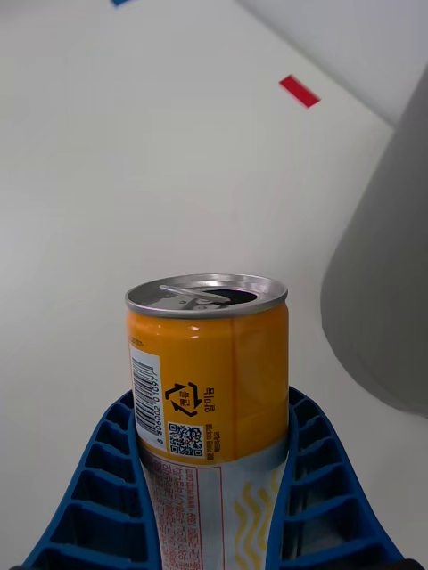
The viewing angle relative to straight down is 21 degrees.
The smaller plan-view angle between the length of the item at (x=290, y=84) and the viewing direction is 37 degrees.
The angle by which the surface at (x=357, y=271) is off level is 0 degrees.
